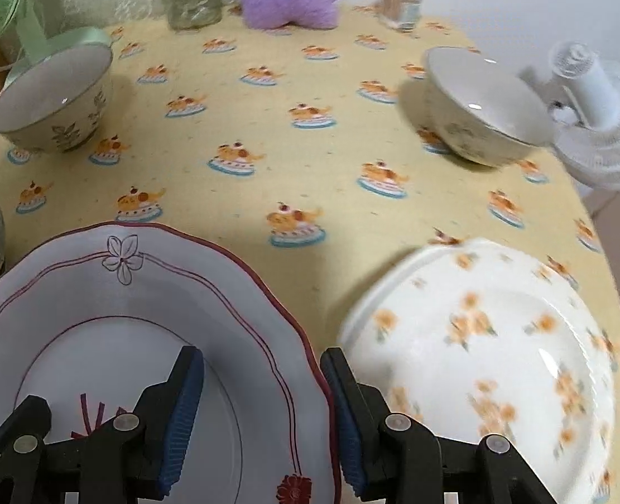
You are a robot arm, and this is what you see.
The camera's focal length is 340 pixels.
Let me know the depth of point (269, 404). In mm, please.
The depth of point (269, 404) is 98 mm.
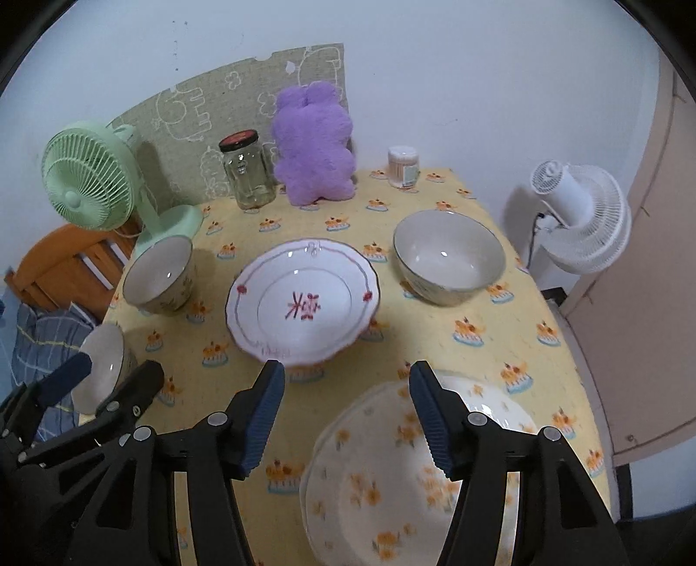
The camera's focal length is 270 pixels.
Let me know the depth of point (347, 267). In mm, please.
The depth of point (347, 267) is 324 mm.
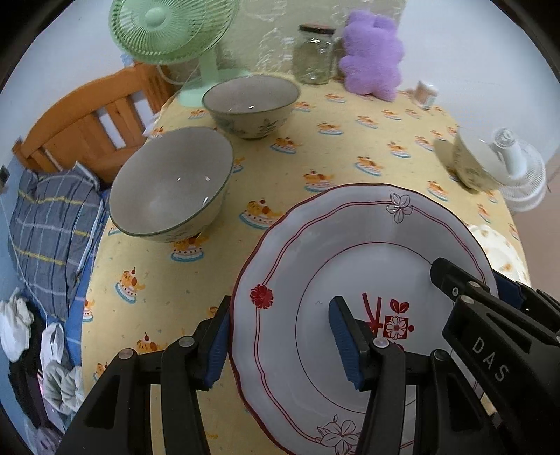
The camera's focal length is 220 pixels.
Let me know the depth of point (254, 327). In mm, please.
The depth of point (254, 327) is 102 mm.
